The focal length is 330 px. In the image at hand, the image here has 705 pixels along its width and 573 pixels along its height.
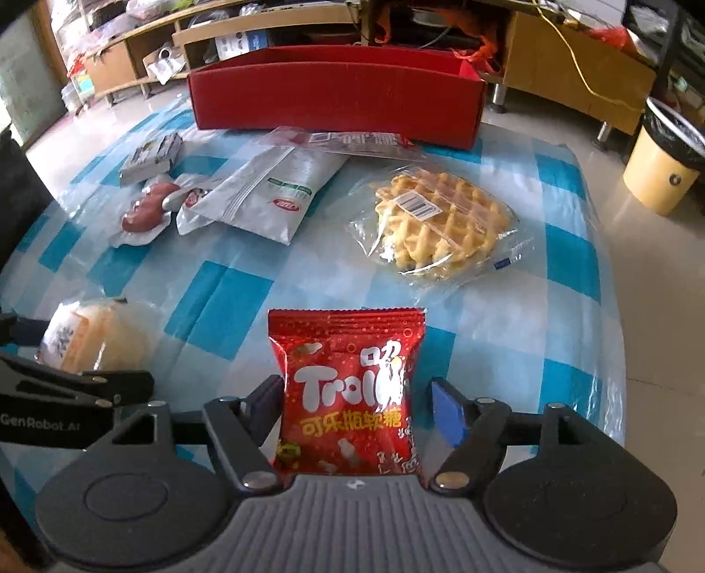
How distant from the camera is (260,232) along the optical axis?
0.599ft

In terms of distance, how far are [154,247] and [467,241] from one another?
218mm

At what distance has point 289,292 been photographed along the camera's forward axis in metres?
0.190

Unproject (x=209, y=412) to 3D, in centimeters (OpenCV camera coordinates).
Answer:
(-4.2, 3.0, 8.4)

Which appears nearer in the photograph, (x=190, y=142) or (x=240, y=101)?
(x=240, y=101)

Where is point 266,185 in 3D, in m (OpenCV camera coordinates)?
(-0.058, -0.079, 0.199)

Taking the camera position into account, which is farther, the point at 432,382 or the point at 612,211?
the point at 612,211

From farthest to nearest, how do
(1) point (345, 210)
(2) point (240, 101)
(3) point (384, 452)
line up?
(2) point (240, 101), (1) point (345, 210), (3) point (384, 452)

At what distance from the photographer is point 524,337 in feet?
0.562

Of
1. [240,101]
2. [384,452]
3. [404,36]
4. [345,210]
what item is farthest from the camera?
[404,36]

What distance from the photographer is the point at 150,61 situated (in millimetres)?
868

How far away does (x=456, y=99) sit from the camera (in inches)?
8.86

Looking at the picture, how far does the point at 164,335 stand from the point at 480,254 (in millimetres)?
194

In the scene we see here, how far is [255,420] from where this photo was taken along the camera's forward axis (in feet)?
0.323

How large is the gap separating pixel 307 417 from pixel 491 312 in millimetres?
121

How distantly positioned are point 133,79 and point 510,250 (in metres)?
1.690

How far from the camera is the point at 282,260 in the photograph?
202 millimetres

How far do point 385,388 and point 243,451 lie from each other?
0.073m

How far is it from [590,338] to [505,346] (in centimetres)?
6.8

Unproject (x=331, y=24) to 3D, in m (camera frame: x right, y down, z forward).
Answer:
(-0.084, -0.980, 0.823)

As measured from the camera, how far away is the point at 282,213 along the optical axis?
18.9cm

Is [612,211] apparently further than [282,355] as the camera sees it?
Yes

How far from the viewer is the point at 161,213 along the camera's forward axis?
215 millimetres
